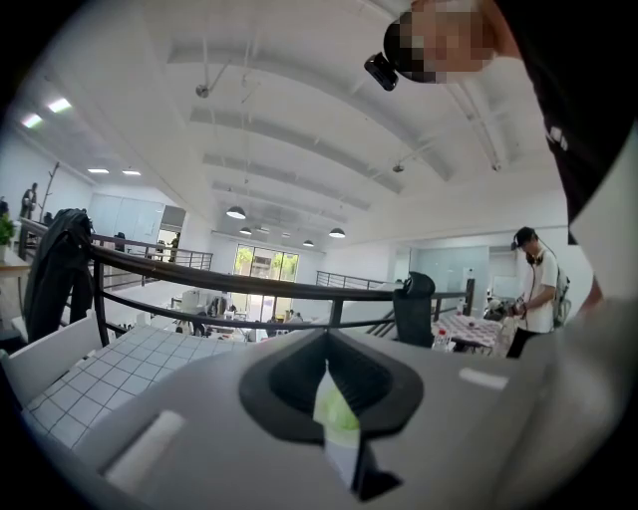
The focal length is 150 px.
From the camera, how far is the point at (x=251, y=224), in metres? 5.633 metres.
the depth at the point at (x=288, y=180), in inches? 157.5 inches.
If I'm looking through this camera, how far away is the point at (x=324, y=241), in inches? 245.2 inches.
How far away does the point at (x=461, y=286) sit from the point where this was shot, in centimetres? 358.6 centimetres.
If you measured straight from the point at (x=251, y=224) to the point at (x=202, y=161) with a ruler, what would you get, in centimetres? 294.2 centimetres.
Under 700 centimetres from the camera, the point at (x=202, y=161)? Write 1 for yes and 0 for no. 1
